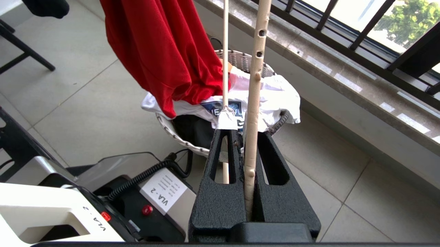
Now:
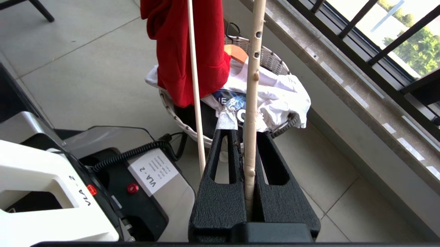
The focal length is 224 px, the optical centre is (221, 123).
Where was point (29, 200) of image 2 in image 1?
[54, 234]
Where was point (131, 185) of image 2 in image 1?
[145, 207]
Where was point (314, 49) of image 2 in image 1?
[296, 46]
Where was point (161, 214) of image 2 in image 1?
[178, 230]
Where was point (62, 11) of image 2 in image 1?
[61, 58]
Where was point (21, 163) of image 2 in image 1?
[38, 201]
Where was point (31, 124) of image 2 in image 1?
[44, 167]
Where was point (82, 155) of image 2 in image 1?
[97, 187]
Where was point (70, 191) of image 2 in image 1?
[85, 220]
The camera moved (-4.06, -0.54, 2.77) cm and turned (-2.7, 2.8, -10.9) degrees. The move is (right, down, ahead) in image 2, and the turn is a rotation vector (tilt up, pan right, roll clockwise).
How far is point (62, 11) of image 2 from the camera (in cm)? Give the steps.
Same point in image 1: (61, 58)
Lens distortion: small
Without the rotation = (61, 58) rotated by (2.7, -2.8, 10.9) degrees = (58, 12)
Disparity in x = 58 - 62 = -4 px, too small to triangulate
Depth by eye ≈ 105.2 cm
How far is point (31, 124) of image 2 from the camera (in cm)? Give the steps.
Same point in image 1: (44, 167)
Lens distortion: small
Without the rotation = (44, 167) rotated by (2.7, -2.8, 10.9) degrees = (22, 121)
Disparity in x = 22 - 31 = -9 px, too small to triangulate
Depth by eye ≈ 38.6 cm
